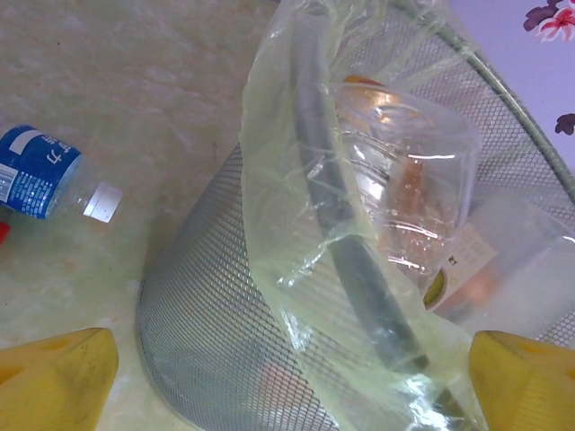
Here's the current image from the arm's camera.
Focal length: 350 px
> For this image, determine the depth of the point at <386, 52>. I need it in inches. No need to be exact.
approx. 9 inches
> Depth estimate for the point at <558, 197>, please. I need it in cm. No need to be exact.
approx. 25 centimeters
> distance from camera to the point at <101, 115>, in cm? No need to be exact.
approx. 37 centimeters
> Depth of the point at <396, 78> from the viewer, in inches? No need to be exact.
approx. 9 inches
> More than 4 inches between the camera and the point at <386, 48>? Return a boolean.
true
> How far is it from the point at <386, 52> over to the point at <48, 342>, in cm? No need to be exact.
approx. 22 centimeters
